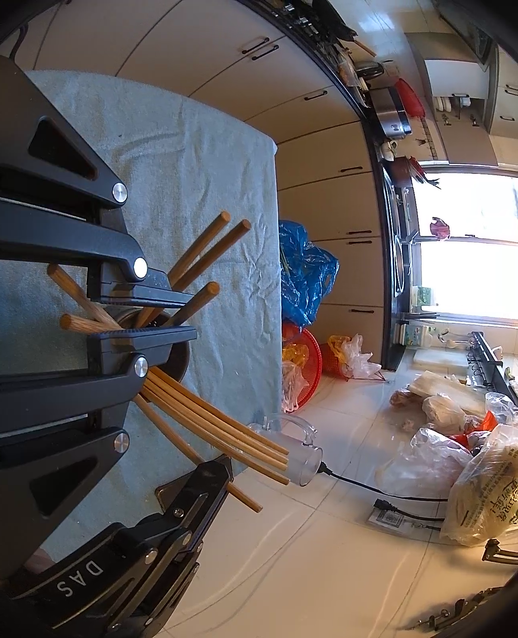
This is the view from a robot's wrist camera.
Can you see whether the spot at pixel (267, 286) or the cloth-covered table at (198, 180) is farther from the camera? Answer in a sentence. The farther one is the spot at pixel (267, 286).
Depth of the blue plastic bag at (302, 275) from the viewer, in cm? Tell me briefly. Estimated at 76.7 cm.
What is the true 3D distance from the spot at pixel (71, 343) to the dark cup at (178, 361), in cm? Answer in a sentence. That's roughly 13.1 cm.
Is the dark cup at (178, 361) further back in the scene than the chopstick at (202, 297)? yep
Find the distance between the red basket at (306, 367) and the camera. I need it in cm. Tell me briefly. Looks like 90.7 cm.
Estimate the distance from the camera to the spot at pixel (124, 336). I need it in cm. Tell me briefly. About 7.4 cm.
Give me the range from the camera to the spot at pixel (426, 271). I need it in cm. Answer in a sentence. It's 143.0 cm away.
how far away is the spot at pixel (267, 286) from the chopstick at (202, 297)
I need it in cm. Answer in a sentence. That's roughly 35.6 cm.
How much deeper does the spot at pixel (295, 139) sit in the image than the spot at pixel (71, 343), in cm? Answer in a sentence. The gap is 104.8 cm.
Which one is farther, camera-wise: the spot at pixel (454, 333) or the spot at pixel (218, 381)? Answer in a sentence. I think the spot at pixel (454, 333).
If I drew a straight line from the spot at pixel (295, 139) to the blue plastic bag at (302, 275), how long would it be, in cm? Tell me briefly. Around 113.7 cm, point to point.
